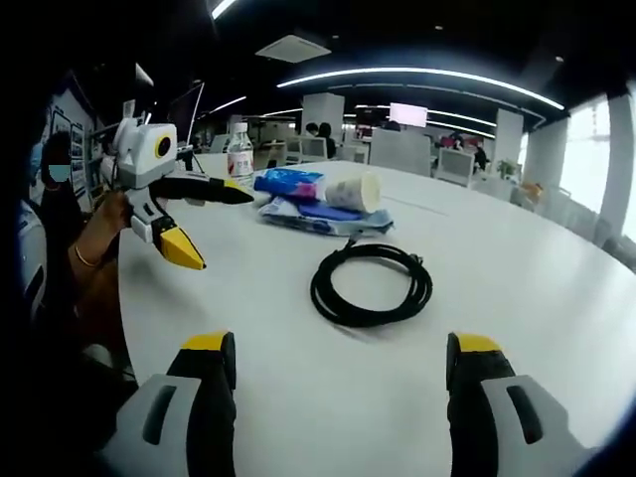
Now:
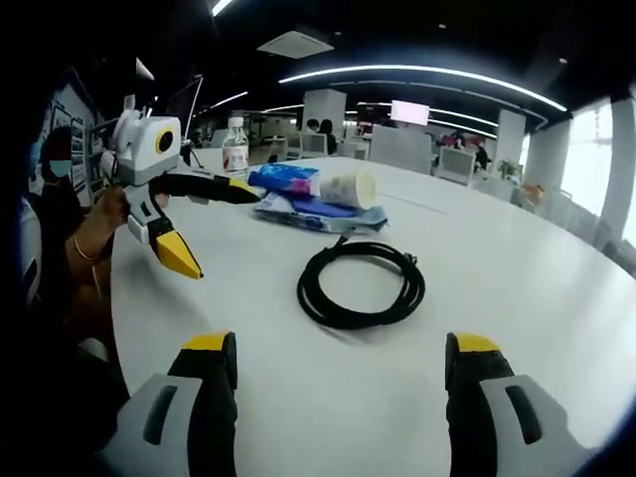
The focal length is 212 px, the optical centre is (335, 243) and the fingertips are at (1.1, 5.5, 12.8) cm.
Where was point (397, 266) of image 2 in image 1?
[404, 267]
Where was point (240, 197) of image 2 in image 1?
[235, 197]
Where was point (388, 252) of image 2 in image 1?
[395, 254]
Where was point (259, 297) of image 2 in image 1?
[271, 298]
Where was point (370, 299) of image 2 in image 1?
[380, 298]
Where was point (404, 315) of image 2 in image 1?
[414, 312]
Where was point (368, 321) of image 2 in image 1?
[379, 319]
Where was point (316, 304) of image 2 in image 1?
[329, 304]
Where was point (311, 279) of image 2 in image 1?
[323, 280]
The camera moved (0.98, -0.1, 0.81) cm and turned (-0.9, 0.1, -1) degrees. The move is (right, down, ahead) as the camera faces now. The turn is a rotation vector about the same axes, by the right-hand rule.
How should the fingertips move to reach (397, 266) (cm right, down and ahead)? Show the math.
In image 1: (404, 267)
Lens distortion: small
Corrected for the turn = (404, 267) rotated by (0.9, -0.1, 1) degrees = (403, 265)
Disparity in x = 403 - 397 = 6 px, too small to triangulate
Depth ≈ 24.6 cm
Right of the camera ≈ 7.3 cm
Down from the camera ≈ 2.8 cm
Offset = (right, down, depth) - fingertips = (7.3, 2.8, 24.6) - (1.1, 5.5, 12.8) = (6.2, -2.7, 11.8) cm
Would closing now pinch that exact spot? no
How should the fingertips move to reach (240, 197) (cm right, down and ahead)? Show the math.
In image 1: (235, 197)
Lens distortion: small
Corrected for the turn = (235, 197) rotated by (0.9, -0.1, 1) degrees = (235, 192)
Disparity in x = 235 - 240 = -5 px, too small to triangulate
Depth ≈ 25.1 cm
Right of the camera ≈ -12.3 cm
Down from the camera ≈ -6.0 cm
Offset = (right, down, depth) - fingertips = (-12.3, -6.0, 25.1) - (1.1, 5.5, 12.8) = (-13.4, -11.5, 12.3) cm
Would closing now pinch that exact spot? no
